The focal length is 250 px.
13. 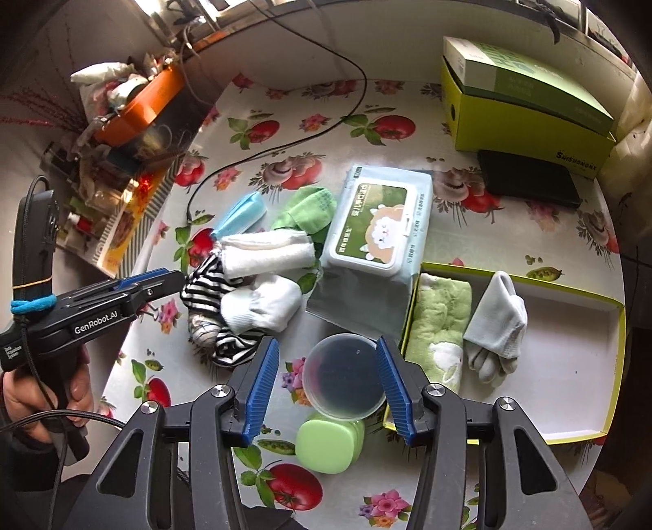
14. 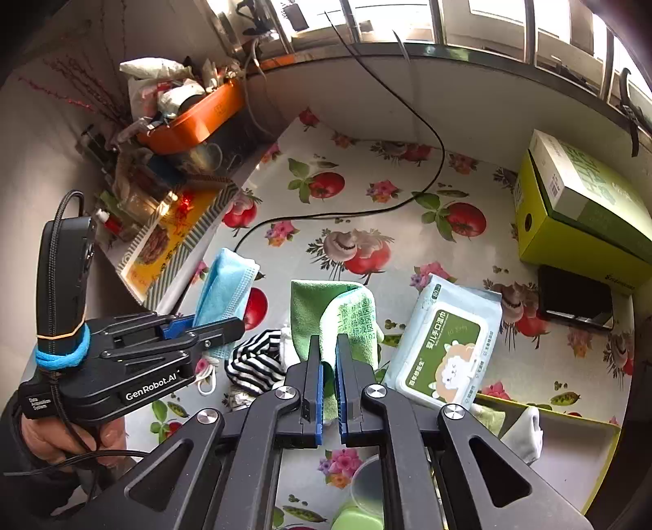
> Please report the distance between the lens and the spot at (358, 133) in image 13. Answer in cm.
34.4 cm
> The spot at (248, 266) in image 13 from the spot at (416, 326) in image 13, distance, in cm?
17.8 cm
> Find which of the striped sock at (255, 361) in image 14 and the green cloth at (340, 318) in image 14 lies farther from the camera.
the striped sock
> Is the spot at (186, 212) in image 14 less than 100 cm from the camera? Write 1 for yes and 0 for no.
1
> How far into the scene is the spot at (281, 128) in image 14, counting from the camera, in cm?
51.4 cm
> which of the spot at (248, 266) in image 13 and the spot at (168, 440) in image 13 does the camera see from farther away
the spot at (248, 266) in image 13
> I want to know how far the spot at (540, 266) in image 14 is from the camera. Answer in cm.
25.6 cm
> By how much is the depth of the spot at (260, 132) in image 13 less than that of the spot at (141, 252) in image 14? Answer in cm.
10.9 cm
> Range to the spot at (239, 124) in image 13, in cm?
42.8 cm
